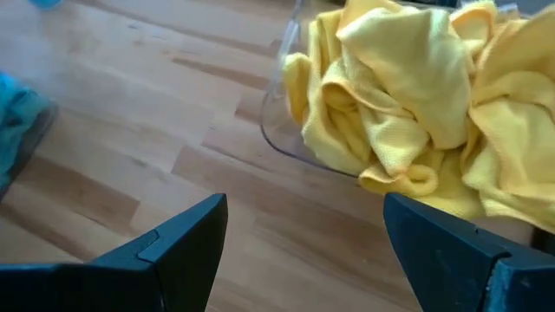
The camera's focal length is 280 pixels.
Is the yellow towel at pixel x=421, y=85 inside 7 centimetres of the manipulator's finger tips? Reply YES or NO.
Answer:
NO.
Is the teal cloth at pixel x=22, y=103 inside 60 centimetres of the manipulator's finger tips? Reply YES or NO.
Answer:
YES.
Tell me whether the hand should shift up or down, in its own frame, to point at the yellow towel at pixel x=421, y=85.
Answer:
Up.
